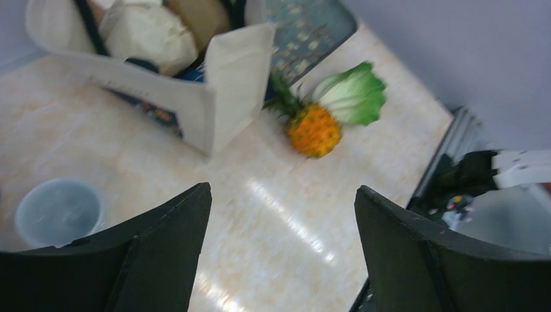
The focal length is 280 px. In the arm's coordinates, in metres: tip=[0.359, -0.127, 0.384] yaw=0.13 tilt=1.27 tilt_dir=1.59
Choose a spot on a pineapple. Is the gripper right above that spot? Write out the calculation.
Pineapple: pixel (312, 129)
Spot straight below the gripper: (208, 243)
Offset right in the image ≈ 0.161 m
Offset up in the image ≈ 0.199 m
Image right, in the arm's axes = (cos(yaw), sin(yaw)) = (cos(0.13), sin(0.13)) = (0.992, 0.130)
Image up, in the arm's axes = (-sin(yaw), cos(yaw)) = (-0.130, 0.992)
Move = offset right * image right + offset up * image up = 0.161 * (0.992, 0.130) + 0.199 * (-0.130, 0.992) = (0.134, 0.218) m
New position = tip + move = (0.359, -0.127) + (0.134, 0.218) = (0.493, 0.091) m
Length of the move = sqrt(0.134^2 + 0.218^2) = 0.256 m
Lined up (within 0.02 m)? 0.256 >= 0.02, so no
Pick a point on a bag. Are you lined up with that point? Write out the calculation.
Bag: pixel (207, 107)
Spot straight below the gripper: (208, 243)
Offset right in the image ≈ -0.035 m
Offset up in the image ≈ 0.137 m
Image right, in the arm's axes = (cos(yaw), sin(yaw)) = (cos(0.13), sin(0.13)) = (0.992, 0.130)
Image up, in the arm's axes = (-sin(yaw), cos(yaw)) = (-0.130, 0.992)
Move = offset right * image right + offset up * image up = -0.035 * (0.992, 0.130) + 0.137 * (-0.130, 0.992) = (-0.053, 0.131) m
New position = tip + move = (0.359, -0.127) + (-0.053, 0.131) = (0.306, 0.004) m
Length of the move = sqrt((-0.053)^2 + 0.131^2) = 0.141 m
Lined up (within 0.02 m)? 0.141 >= 0.02, so no
